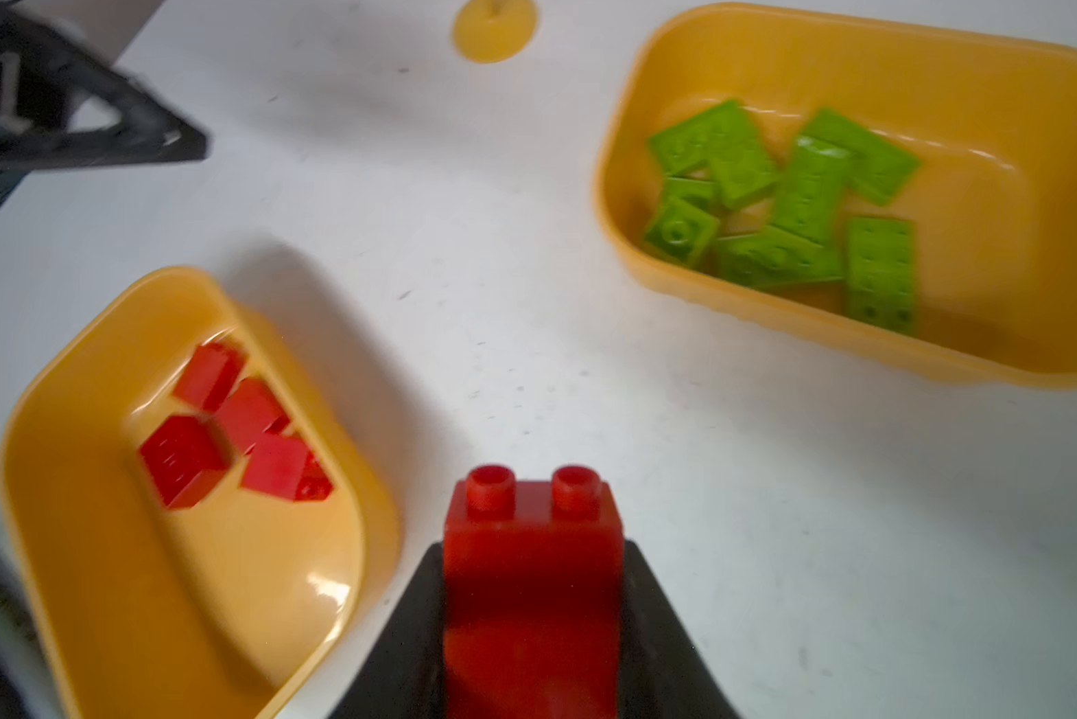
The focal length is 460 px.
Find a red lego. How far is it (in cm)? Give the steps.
Pixel: (531, 537)
Edge pixels: (446, 591), (621, 591)
Size in the image = 621 - 446 = 175 px
True size: about 3.0 cm
Depth = focal length * true size / size in the image = 460 * 3.0 / 175 = 7.9 cm
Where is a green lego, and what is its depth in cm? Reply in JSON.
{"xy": [884, 167], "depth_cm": 27.5}
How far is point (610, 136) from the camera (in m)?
0.258
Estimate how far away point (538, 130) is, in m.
0.348
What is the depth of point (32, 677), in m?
0.298
